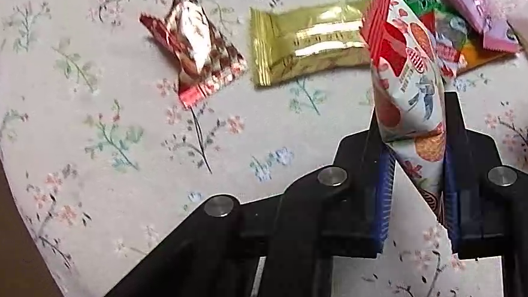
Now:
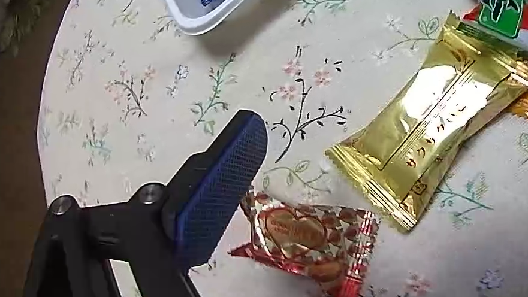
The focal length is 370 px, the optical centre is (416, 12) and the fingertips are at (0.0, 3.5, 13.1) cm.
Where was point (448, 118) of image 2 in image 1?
[338, 37]
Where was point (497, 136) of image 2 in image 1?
[357, 79]
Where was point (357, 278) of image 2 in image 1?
[203, 93]
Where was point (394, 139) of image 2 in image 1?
[297, 25]
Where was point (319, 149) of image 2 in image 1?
[247, 7]
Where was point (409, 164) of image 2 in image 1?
[294, 44]
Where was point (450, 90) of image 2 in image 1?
[351, 22]
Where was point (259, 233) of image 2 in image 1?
[172, 14]
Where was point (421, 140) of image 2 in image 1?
[313, 36]
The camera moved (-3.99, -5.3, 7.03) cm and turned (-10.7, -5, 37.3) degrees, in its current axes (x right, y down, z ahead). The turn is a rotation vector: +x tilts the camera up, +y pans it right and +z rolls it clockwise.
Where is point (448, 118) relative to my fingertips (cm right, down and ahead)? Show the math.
In image 1: (338, 37)
Lens distortion: small
With the camera's turn undone = (338, 37) rotated by (10.7, 5, -37.3) degrees = (378, 4)
Shift in y = 4 - 118 = -114 px
Pixels from centre = 4 - 12 = -8 px
Depth = (focal length * move down - pixels from centre * move ahead) / shift = (370 * (-5.3) - (-8) * 7.03) / (-114) = (-1961 - (-56.24)) / (-114) = -1904.76 / (-114) = 16.7 cm
Right of the camera ~ 1.5 cm
Down from the camera ~ 5.0 cm
From the fingertips = (right, down, depth) - fingertips = (1.5, 5.0, 16.7) - (0.0, 3.5, 13.1) = (1.5, 1.5, 3.6) cm
Is that point where the fingertips would close? no
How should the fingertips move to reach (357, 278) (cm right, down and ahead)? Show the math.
In image 1: (203, 93)
Lens distortion: too large to triangulate
Estimated depth ~ 14.3 cm
Right of the camera ~ -2.8 cm
Down from the camera ~ 12.8 cm
From the fingertips = (right, down, depth) - fingertips = (-2.8, 12.8, 14.3) - (0.0, 3.5, 13.1) = (-2.8, 9.3, 1.2) cm
Is that point where the fingertips would close? no
